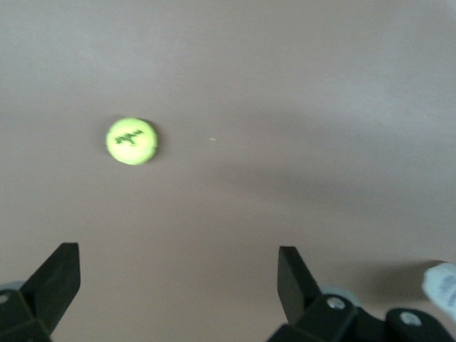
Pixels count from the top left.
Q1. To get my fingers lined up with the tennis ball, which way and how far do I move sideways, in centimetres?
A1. 8.8 cm left

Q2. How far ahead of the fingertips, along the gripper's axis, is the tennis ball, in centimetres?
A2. Roughly 31.7 cm

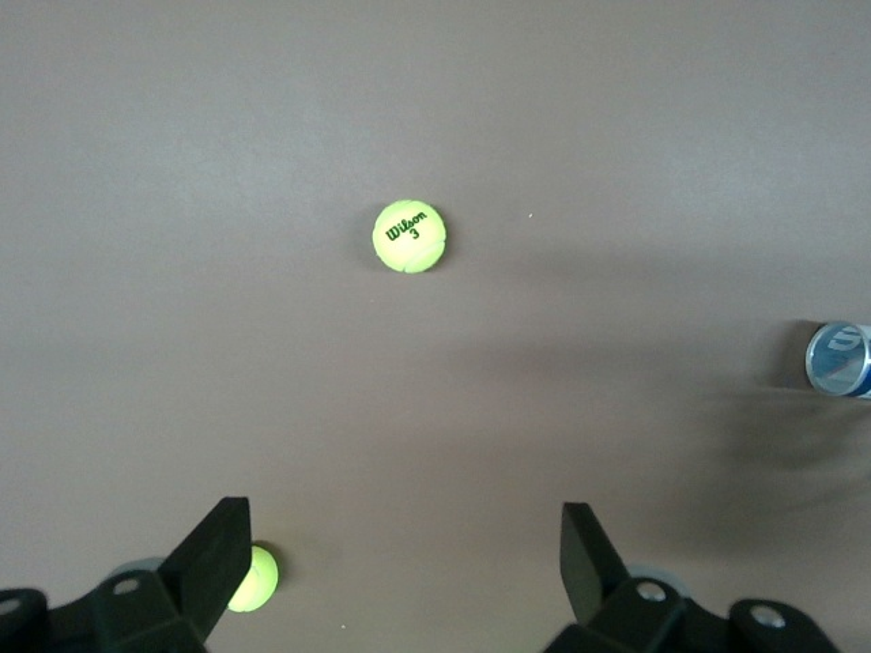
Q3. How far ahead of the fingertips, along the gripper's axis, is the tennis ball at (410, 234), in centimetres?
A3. Roughly 32.5 cm

